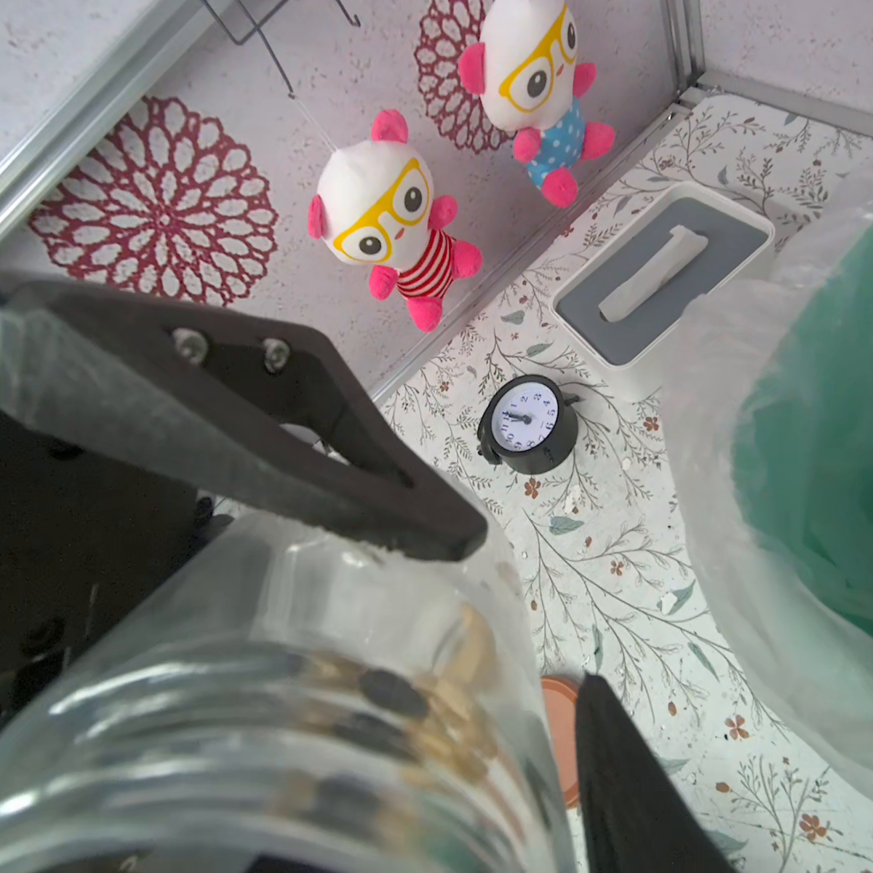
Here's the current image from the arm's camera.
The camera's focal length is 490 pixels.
The depth at the small clock is 47.3 cm.
A gripper closing on the small clock needs an opening of about 9.5 cm.
